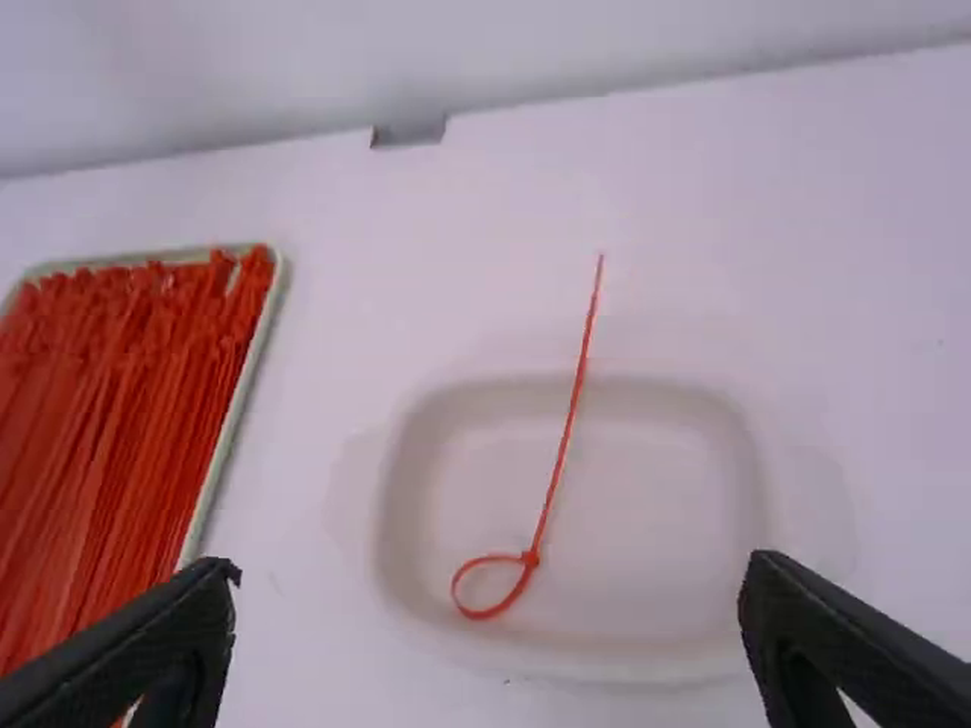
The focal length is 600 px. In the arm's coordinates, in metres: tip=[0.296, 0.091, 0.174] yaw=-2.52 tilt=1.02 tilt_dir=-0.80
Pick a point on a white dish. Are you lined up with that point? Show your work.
White dish: pixel (440, 501)
Going straight down, the gripper lands at: (591, 675)
Offset right in the image ≈ -0.077 m
Offset up in the image ≈ 0.091 m
Image right, in the arm's axes = (cos(yaw), sin(yaw)) = (cos(-2.52), sin(-2.52)) = (-0.813, -0.582)
Image up, in the arm's axes = (-sin(yaw), cos(yaw)) = (0.582, -0.813)
Move = offset right · image right + offset up · image up = -0.077 · (-0.813, -0.582) + 0.091 · (0.582, -0.813) = (0.116, -0.029) m
New position = tip + move = (0.296, 0.091) + (0.116, -0.029) = (0.412, 0.062) m
Length of the move = √(0.116² + (-0.029)²) = 0.120 m
Lined up (within 0.02 m)? 0.120 ≥ 0.02, so no
